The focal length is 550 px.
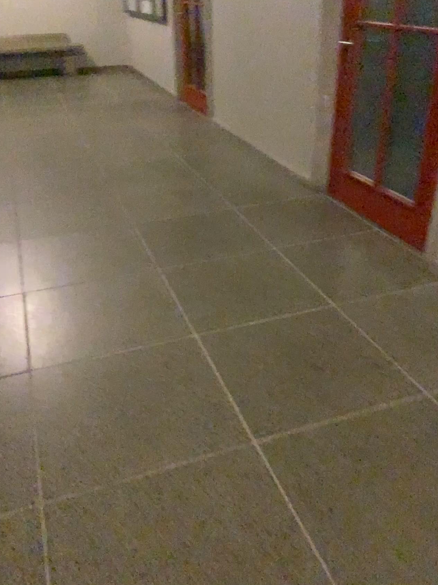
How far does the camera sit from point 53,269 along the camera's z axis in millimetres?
2981

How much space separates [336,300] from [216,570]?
1.47 metres

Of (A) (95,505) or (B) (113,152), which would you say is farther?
(B) (113,152)

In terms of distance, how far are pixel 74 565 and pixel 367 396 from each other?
1138 mm

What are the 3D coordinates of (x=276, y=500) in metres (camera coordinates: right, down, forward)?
(0.17, 0.62, 1.64)

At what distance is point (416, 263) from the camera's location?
292 centimetres

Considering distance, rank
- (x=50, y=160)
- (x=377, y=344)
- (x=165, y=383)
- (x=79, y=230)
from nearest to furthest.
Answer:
(x=165, y=383) < (x=377, y=344) < (x=79, y=230) < (x=50, y=160)

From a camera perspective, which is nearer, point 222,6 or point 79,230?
point 79,230

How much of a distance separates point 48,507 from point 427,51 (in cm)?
261

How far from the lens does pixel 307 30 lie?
3632 millimetres

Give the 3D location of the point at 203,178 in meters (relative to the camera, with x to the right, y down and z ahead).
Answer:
(-0.12, -0.88, 4.22)

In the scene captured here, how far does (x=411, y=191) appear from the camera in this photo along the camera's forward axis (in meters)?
2.99

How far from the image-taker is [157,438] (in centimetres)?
187

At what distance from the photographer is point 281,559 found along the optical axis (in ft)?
4.83

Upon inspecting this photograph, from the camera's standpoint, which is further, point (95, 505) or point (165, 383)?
point (165, 383)

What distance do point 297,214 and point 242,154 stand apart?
1.40 meters

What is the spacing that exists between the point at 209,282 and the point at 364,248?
3.12ft

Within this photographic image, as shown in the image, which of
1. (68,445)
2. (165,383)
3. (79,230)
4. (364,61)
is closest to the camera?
(68,445)

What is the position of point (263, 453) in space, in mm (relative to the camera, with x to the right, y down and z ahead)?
(146, 524, 1801)

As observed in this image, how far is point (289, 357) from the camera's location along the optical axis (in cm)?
224

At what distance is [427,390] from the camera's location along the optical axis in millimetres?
2048

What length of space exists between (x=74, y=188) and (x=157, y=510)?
9.79ft

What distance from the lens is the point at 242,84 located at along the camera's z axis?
4747mm
